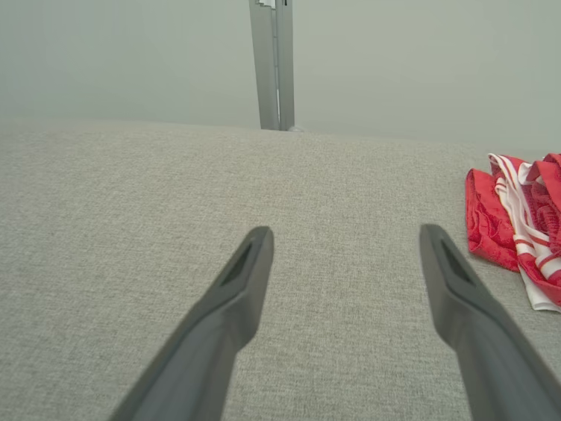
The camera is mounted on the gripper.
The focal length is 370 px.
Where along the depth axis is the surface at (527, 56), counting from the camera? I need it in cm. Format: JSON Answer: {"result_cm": 59.9}
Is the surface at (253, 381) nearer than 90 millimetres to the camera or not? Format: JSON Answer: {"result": false}
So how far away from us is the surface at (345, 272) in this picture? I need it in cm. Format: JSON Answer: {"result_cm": 24.4}
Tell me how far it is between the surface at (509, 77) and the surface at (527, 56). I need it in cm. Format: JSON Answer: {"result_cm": 4.4}
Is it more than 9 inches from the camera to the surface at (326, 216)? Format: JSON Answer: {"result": true}
